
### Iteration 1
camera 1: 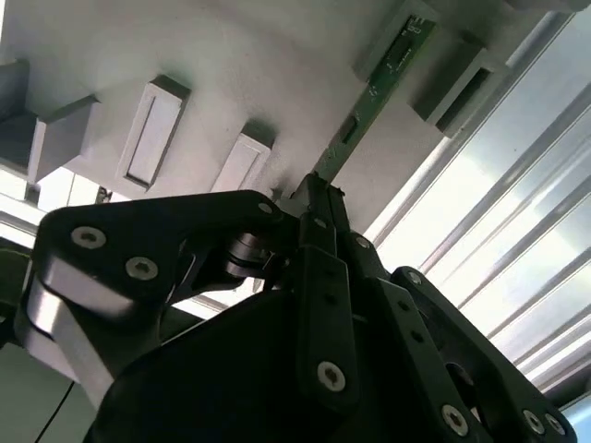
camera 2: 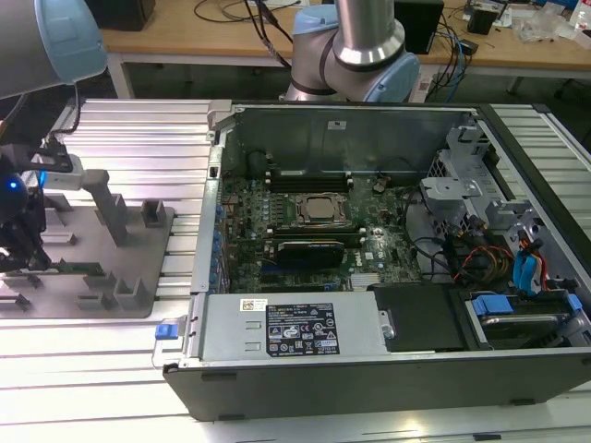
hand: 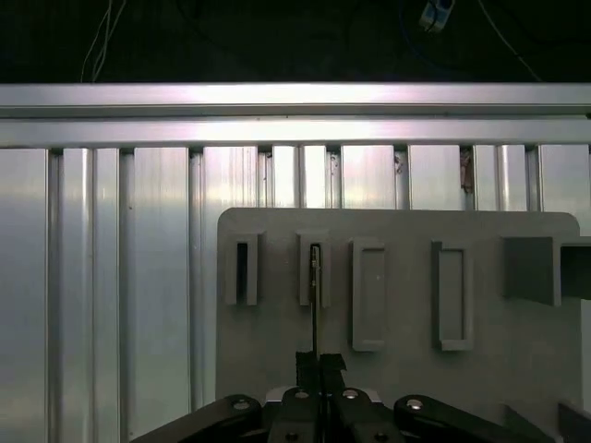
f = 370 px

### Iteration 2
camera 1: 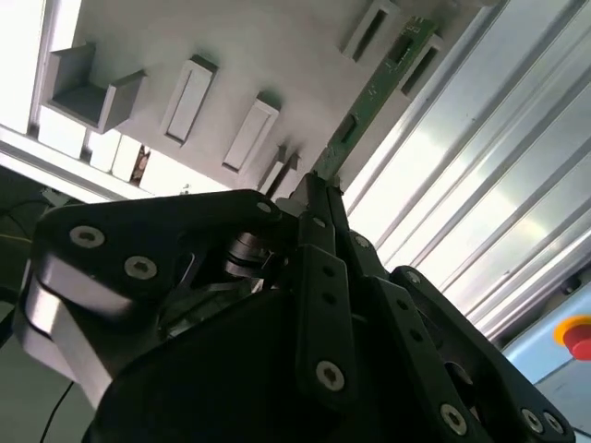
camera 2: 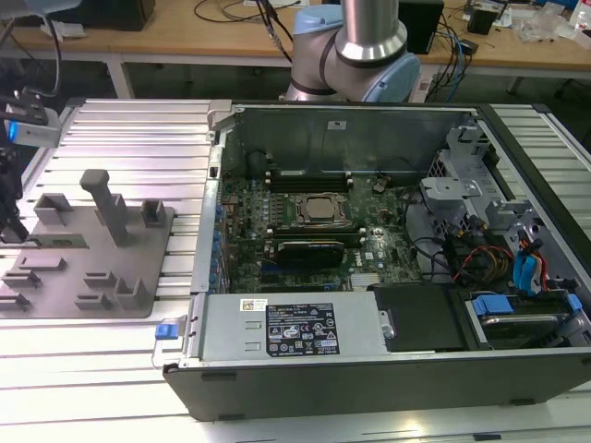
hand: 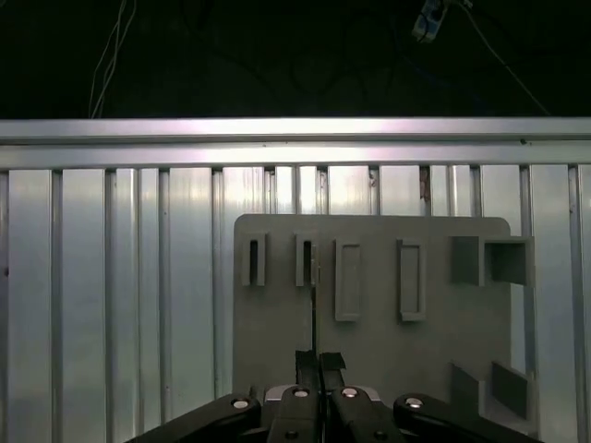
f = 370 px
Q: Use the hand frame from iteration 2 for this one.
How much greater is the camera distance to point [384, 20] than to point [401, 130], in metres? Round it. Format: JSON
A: {"result_m": 0.85}
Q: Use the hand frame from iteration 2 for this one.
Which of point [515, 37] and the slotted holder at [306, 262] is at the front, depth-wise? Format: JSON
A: {"result": "slotted holder at [306, 262]"}
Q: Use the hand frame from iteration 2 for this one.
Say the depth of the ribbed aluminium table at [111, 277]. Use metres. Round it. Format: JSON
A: {"result_m": 0.27}
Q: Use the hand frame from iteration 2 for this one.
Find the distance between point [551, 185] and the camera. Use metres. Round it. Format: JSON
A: {"result_m": 0.28}
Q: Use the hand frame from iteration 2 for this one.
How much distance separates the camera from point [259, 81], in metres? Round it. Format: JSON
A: {"result_m": 1.11}
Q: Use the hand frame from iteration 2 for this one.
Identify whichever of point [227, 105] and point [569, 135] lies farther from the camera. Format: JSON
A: {"result": "point [227, 105]"}
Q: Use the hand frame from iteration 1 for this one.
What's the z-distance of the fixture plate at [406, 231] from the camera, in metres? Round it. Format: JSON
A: {"result_m": 0.20}
